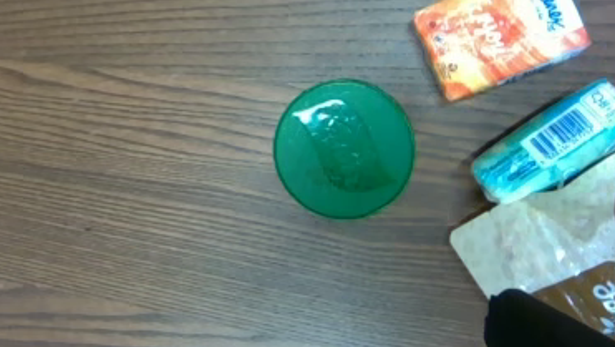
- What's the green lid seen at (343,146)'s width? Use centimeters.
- 6 centimeters.
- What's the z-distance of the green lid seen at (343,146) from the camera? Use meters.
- 0.25 meters.
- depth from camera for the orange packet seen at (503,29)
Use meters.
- 0.28 meters.
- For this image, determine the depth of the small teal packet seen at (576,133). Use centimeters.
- 25 centimeters.
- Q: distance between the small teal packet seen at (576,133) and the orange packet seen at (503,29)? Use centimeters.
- 6 centimeters.
